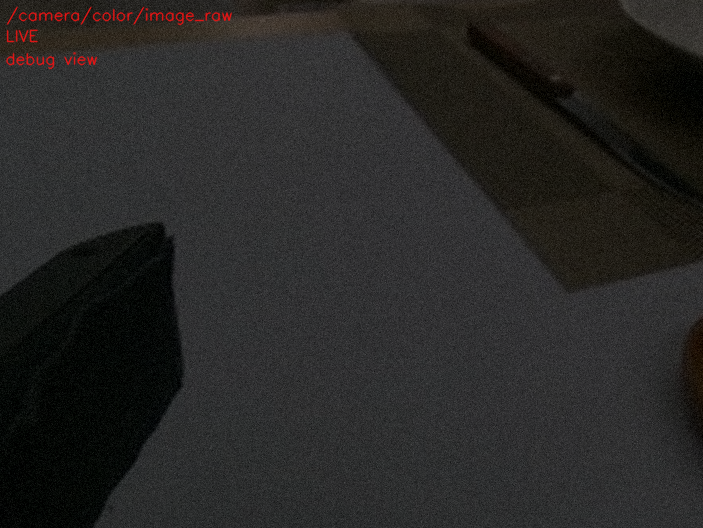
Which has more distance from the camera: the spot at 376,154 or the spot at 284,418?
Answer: spot at 376,154
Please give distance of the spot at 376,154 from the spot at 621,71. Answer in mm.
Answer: 177
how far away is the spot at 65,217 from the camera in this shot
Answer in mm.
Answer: 268
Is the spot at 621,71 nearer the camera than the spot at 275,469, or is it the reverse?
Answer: spot at 275,469
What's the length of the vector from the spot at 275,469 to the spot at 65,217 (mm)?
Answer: 141
